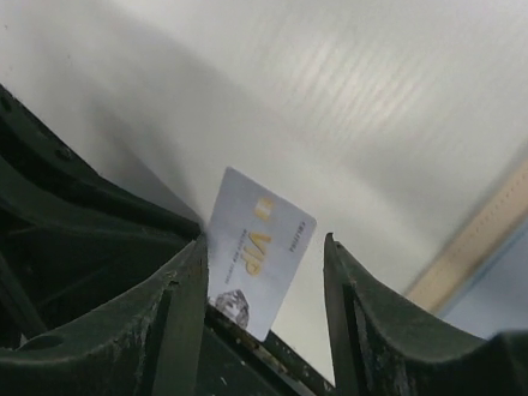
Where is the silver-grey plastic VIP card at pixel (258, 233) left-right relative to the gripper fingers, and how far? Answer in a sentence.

The lateral shift required before the jaws line up with the silver-grey plastic VIP card at pixel (258, 233) is 0.6 centimetres to the left.

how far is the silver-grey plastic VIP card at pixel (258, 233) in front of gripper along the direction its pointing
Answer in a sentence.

Ignoring sideways offset, the silver-grey plastic VIP card at pixel (258, 233) is ahead of the fingertips along the gripper's axis by 5.6 centimetres.

